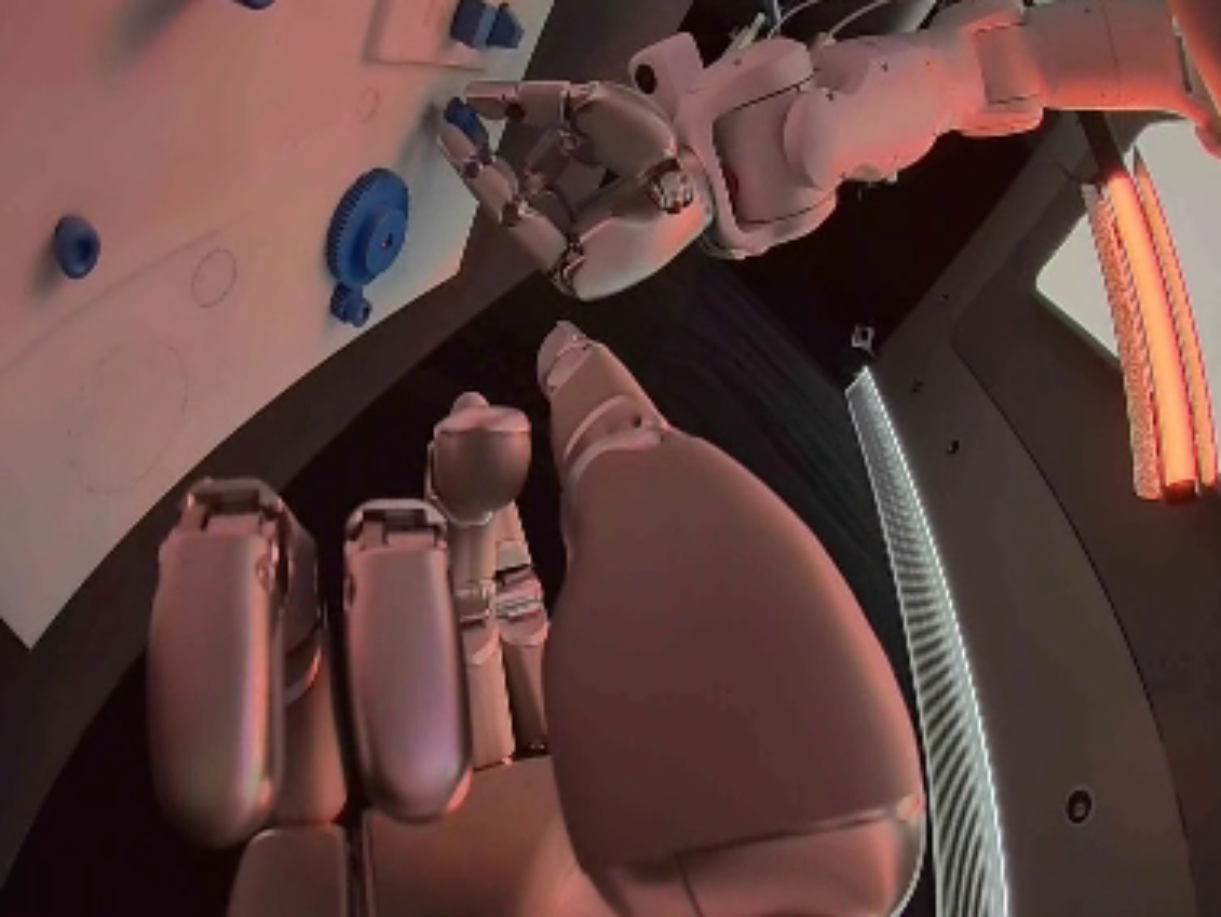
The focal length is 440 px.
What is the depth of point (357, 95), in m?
0.158
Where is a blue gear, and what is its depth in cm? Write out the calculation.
Pixel: (367, 231)
Opposite edges: (330, 306), (396, 176)
Span in the image = sqrt((396 - 330)^2 + (306 - 176)^2) = 146 px
True span: about 7.5 cm
Depth = focal length * true span / span in the image = 440 * 7.5 / 146 = 22.6 cm
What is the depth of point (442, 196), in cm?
28.6
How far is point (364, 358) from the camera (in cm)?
32.2
